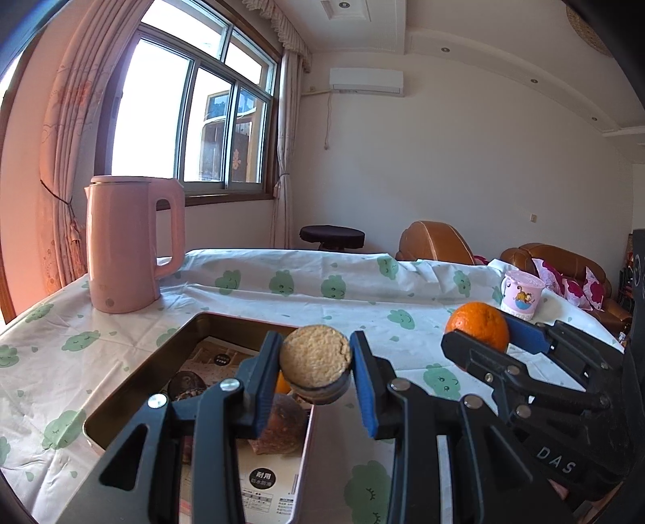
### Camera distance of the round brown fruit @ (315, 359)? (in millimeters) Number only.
105

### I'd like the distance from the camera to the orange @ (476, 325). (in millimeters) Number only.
119

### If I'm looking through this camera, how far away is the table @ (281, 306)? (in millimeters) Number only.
387

